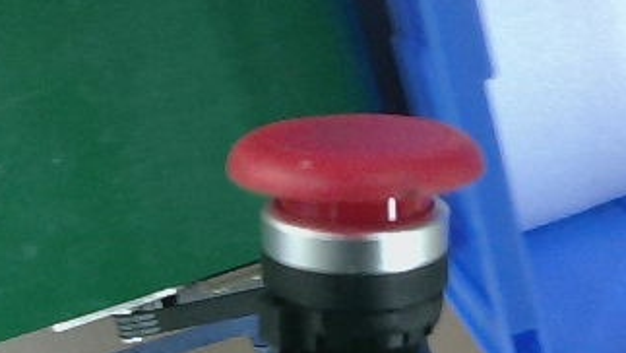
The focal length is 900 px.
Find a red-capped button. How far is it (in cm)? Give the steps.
Location: (338, 171)
Edges: (229, 172), (481, 172)
Size in pixels = 481 - 229 = 252 px
Real size ≈ 4.1 cm
Depth = focal length · real size / size in pixels = 900 · 4.1 / 252 = 14.6 cm
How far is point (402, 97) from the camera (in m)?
0.329
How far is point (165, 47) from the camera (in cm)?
29.8
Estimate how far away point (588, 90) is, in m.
0.359
